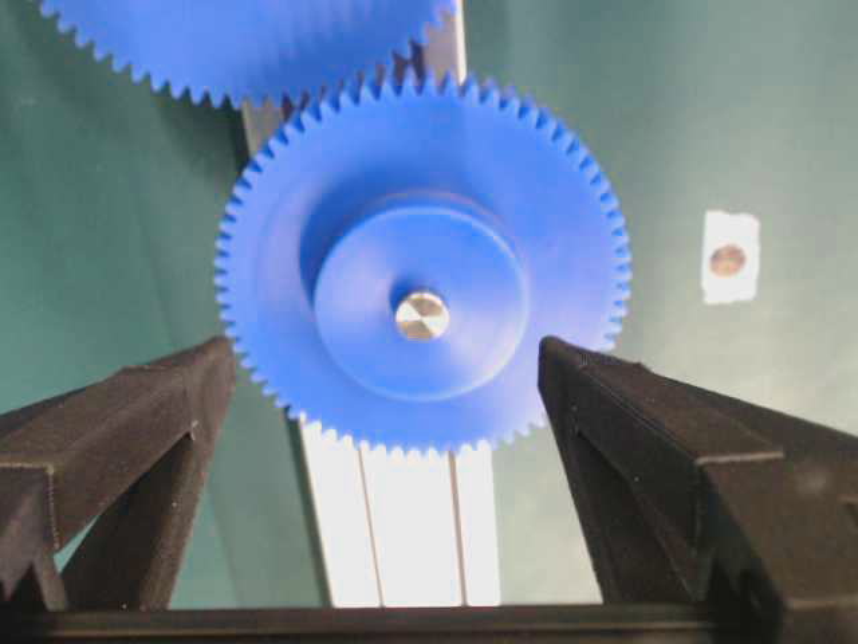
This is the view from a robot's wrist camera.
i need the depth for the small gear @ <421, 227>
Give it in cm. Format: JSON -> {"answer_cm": 19.6}
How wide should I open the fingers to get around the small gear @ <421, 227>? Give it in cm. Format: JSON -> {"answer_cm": 10.1}
